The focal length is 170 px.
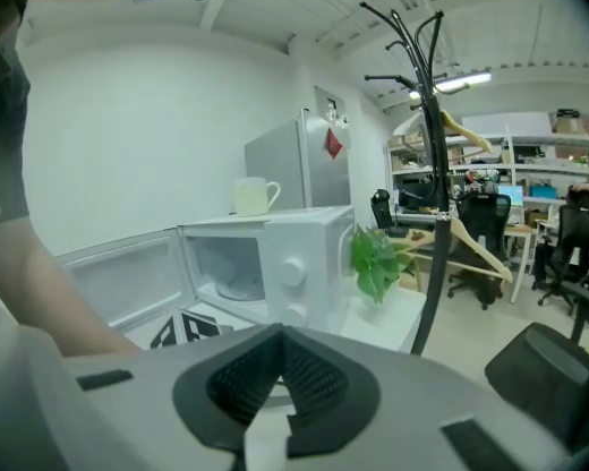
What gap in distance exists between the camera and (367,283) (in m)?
0.331

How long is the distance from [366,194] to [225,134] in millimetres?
1743

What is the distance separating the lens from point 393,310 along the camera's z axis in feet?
1.262

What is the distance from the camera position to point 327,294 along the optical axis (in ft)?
0.775

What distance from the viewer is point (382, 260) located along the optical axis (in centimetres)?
33.4

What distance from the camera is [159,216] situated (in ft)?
2.867

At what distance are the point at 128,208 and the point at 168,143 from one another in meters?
0.478

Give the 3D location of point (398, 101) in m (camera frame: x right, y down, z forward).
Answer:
(1.936, -2.449, 2.422)

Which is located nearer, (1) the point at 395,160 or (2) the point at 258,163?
(2) the point at 258,163

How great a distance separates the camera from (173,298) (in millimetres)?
414

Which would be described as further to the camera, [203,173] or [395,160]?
[395,160]

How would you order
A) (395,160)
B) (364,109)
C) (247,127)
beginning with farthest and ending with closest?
(395,160) > (364,109) > (247,127)

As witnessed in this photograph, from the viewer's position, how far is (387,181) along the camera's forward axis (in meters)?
2.807

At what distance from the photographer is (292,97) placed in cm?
142.2

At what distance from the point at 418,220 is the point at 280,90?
2443mm

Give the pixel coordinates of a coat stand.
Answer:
(442, 186)

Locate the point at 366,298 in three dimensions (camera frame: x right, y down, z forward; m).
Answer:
(0.200, 0.172, 0.441)

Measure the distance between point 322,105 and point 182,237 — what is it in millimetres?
1684
